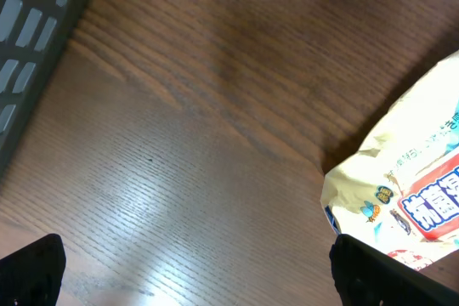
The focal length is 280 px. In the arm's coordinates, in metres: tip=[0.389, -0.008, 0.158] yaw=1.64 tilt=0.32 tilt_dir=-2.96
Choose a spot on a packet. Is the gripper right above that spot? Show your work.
Packet: at (393, 191)
Where the gripper would land: (200, 165)
Gap right in the picture ≈ 0.160 m
Gap up in the picture ≈ -0.014 m
Picture right, in the arm's axes = (cos(yaw), sin(yaw)) = (cos(1.64), sin(1.64)) = (-0.069, 0.998)
Picture up, in the arm's axes = (-sin(yaw), cos(yaw)) = (-0.998, -0.069)
Move = gap right × picture right + gap up × picture up = 0.160 × (-0.069, 0.998) + (-0.014) × (-0.998, -0.069) = (0.003, 0.161) m
Target = tip + move = (0.389, -0.008) + (0.003, 0.161) = (0.392, 0.153) m
Distance to move = √(0.003² + 0.161²) = 0.161 m
Lined up (within 0.02 m)? 0.161 ≥ 0.02, so no
